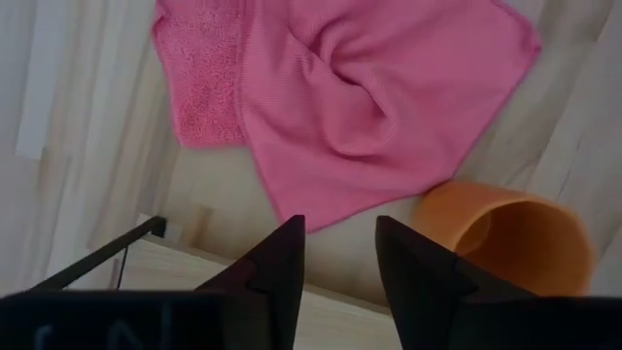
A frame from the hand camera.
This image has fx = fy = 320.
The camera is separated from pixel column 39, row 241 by 294 mm.
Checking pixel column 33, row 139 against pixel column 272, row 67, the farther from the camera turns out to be pixel column 33, row 139.
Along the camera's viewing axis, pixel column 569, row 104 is 262 mm out.
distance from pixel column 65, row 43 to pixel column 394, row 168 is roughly 294 mm
